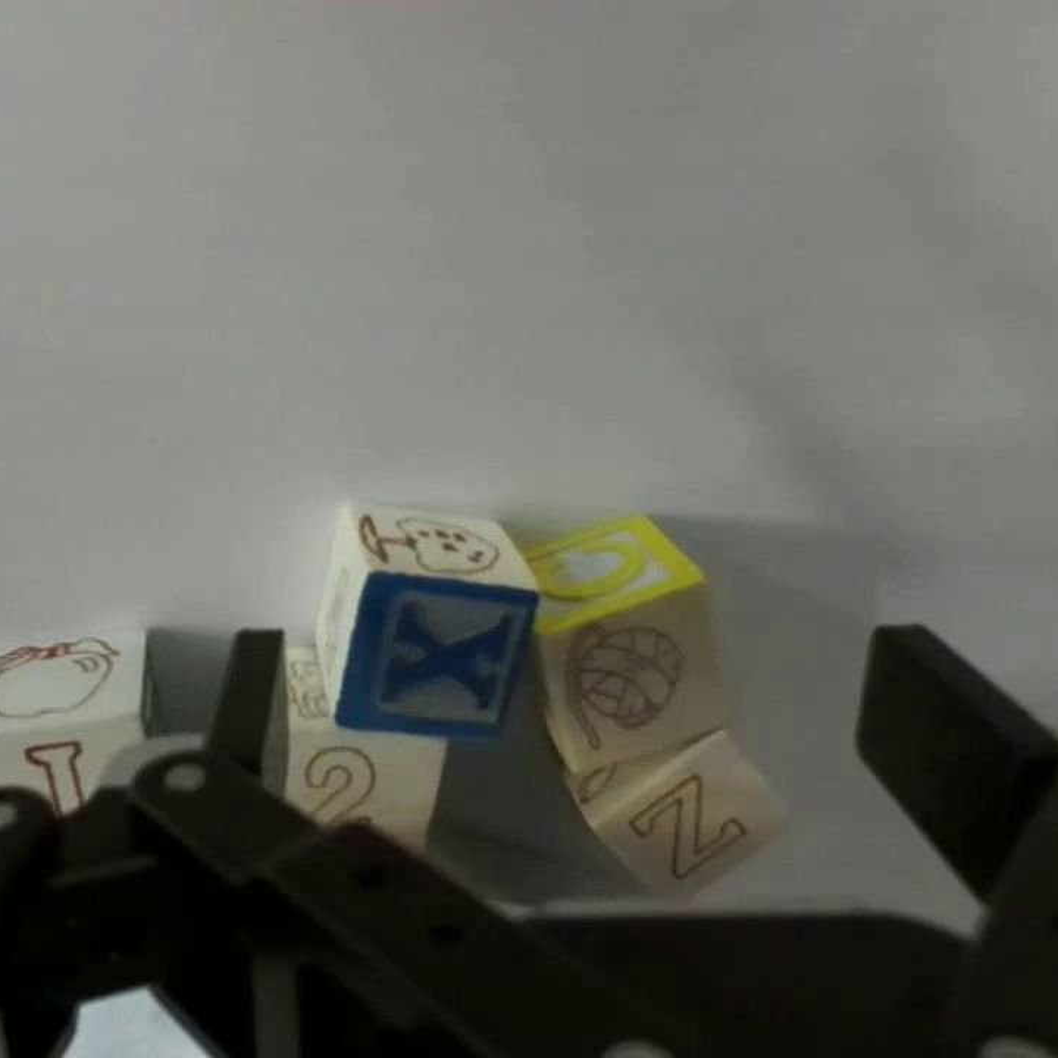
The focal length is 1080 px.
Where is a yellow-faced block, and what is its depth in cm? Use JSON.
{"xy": [622, 626], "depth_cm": 17.4}
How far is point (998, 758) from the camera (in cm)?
12.7
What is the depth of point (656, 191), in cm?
17.9
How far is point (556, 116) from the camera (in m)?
0.17
